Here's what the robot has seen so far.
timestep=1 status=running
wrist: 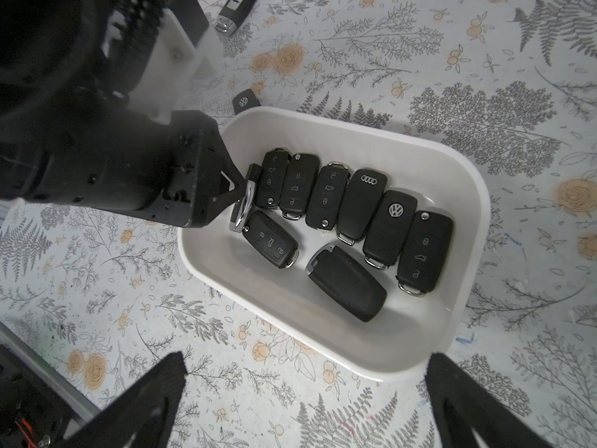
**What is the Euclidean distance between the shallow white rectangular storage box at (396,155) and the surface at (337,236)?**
about 8.9 cm

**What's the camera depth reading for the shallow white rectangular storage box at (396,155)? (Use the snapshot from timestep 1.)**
about 21.2 cm

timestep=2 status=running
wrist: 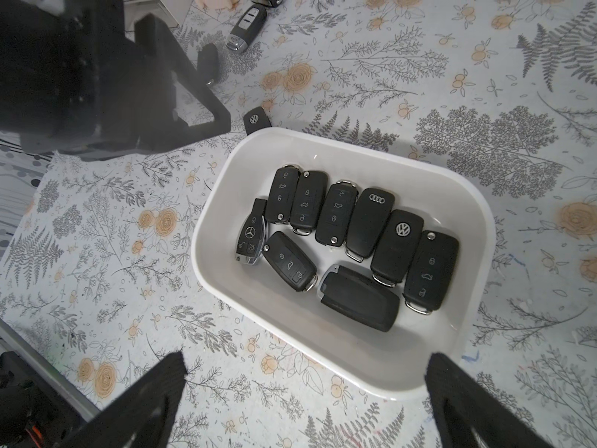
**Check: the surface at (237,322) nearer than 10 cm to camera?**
no

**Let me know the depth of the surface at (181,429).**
about 28.1 cm

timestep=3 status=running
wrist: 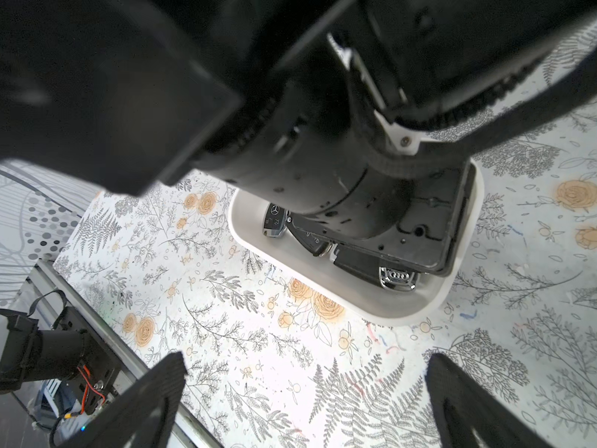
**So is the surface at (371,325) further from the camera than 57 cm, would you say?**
no

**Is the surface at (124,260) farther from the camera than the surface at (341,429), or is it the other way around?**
the surface at (124,260)

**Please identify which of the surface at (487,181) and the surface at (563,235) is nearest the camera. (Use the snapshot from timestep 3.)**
the surface at (563,235)

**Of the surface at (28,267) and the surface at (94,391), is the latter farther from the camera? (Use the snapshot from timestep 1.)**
no

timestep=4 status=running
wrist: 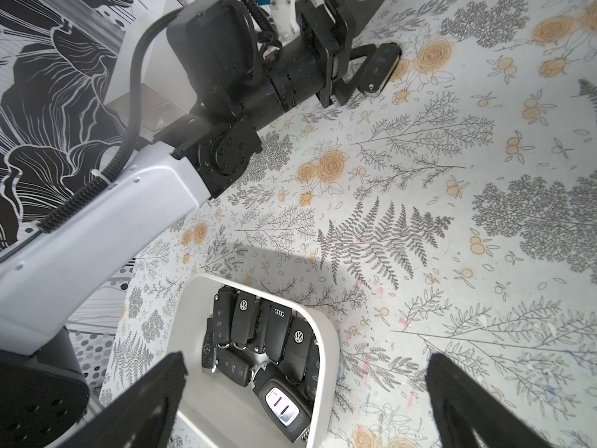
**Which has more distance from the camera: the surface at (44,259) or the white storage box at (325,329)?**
the white storage box at (325,329)

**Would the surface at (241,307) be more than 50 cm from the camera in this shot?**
no

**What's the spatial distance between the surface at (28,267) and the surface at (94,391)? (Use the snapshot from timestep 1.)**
about 25.1 cm

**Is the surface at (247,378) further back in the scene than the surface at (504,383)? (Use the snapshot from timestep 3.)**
yes

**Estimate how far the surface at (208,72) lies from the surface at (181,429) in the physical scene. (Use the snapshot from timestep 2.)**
about 45.1 cm

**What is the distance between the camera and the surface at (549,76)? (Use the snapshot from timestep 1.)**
about 22.6 cm

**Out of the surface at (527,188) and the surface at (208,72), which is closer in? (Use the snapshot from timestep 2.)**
the surface at (527,188)

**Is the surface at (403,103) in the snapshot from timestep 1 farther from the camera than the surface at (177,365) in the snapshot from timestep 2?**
yes

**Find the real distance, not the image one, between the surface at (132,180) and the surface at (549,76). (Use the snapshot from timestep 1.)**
about 35.2 cm

